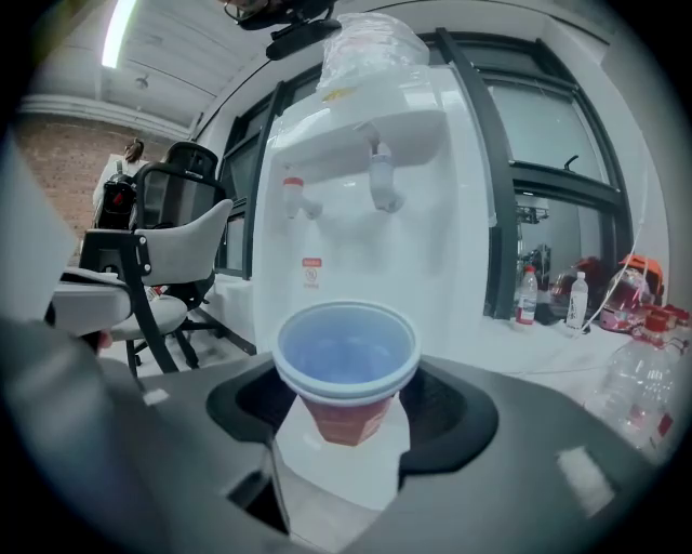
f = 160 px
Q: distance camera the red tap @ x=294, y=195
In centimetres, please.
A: ~17.7 cm
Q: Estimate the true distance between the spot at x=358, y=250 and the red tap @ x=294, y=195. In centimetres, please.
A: ~10.2 cm
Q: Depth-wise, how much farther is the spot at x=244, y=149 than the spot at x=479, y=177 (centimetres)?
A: ~127.4 cm
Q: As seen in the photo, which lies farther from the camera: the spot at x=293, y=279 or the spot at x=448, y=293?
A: the spot at x=293, y=279
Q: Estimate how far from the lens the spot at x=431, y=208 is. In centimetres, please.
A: ~15.1 cm
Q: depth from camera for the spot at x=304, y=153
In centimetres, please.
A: ~19.7 cm
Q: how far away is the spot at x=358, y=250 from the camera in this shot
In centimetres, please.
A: ~19.2 cm
